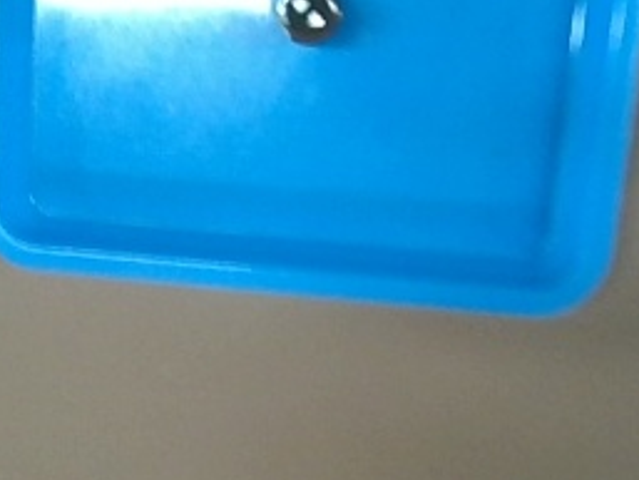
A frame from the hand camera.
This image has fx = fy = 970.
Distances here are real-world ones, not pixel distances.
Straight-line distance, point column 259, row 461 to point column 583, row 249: 21.6 cm.
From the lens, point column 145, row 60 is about 51.1 cm away.
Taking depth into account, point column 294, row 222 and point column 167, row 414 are 13.4 cm apart.
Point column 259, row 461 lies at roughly 55.5 cm from the camera.
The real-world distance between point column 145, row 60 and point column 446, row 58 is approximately 15.8 cm.
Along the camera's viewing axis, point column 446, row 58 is 50.6 cm out.
